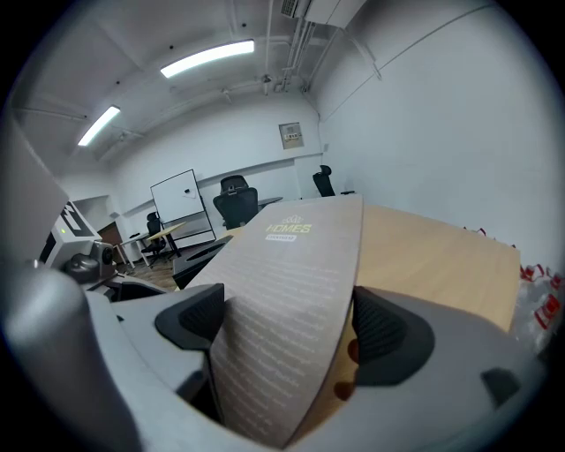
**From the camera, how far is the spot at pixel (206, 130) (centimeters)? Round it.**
214 centimeters

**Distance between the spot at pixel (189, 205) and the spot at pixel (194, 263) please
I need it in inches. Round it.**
111 inches

